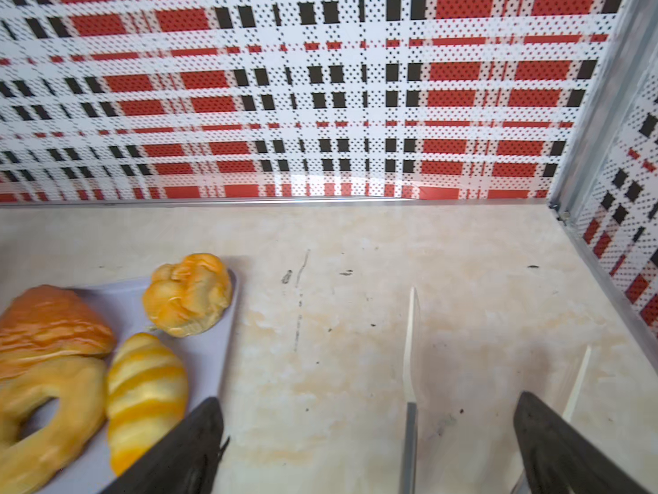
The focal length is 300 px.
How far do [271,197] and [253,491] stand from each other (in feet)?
1.38

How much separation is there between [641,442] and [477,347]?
5.22 inches

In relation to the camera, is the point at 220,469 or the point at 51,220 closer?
the point at 220,469

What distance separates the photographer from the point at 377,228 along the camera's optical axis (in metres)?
0.43

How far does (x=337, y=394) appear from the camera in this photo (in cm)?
27.4

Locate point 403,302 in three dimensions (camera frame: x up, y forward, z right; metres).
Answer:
(-0.059, 0.334, 0.087)

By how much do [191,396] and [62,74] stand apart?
19.18 inches

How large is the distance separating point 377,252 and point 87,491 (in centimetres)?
33.2

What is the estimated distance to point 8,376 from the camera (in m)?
0.32

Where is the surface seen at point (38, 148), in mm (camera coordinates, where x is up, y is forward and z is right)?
(157, 576, -490)

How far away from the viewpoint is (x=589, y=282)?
0.31 m

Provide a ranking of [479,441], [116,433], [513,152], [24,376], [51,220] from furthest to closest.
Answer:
[51,220], [513,152], [24,376], [116,433], [479,441]

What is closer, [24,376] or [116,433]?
[116,433]

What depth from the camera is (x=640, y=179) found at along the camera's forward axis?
32.2cm

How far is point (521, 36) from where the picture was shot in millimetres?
348

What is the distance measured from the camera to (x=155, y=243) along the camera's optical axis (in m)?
0.47

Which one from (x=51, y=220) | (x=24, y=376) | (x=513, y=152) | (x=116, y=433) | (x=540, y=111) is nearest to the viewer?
(x=116, y=433)

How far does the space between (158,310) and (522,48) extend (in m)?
0.51

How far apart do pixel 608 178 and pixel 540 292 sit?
214 millimetres

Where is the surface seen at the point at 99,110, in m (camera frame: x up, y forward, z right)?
(0.201, 0.516, -0.355)

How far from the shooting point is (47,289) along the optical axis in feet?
1.20

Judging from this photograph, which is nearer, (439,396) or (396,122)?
(439,396)

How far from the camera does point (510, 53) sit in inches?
14.23
